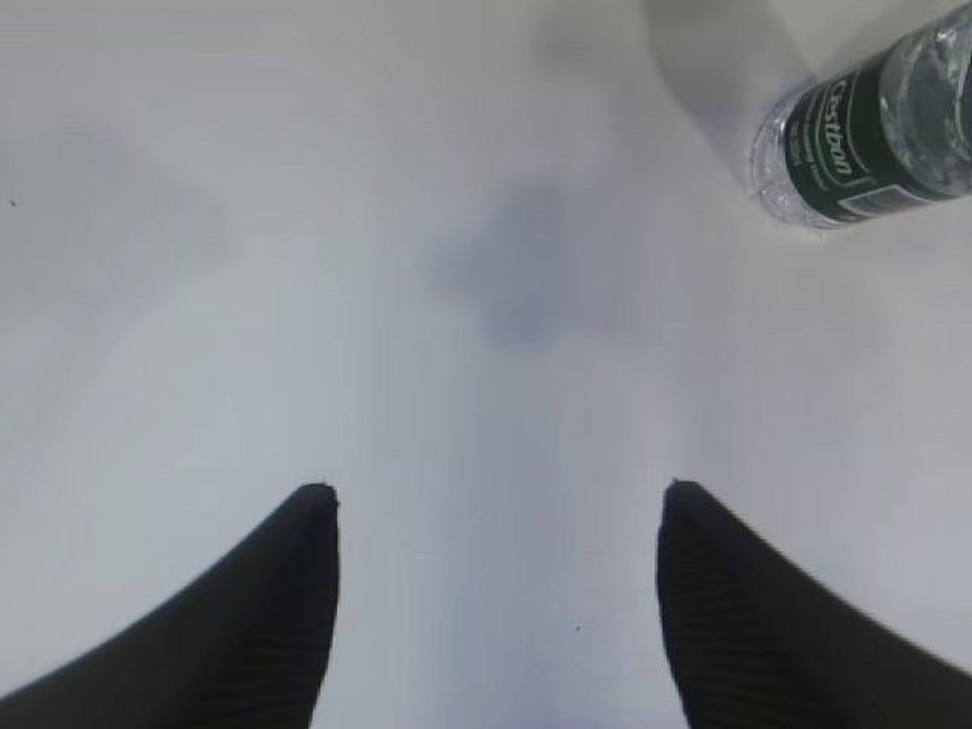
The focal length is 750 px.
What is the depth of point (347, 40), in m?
0.280
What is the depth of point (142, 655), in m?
0.073
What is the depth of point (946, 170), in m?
0.231
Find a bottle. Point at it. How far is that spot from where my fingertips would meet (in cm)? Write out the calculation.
Where the fingertips would meet: at (500, 536), depth ≈ 12.0 cm
Bottle: at (858, 148), depth ≈ 25.4 cm
Ahead = object depth − fingertip depth = 25.4 − 12.0 = 13.4 cm
Right of the fingertips ≈ 12.3 cm
Down from the fingertips ≈ -9.6 cm
Distance = √(ahead² + right² + down²) = √(13.4² + 12.3² + (-9.6)²) = 20.6 cm
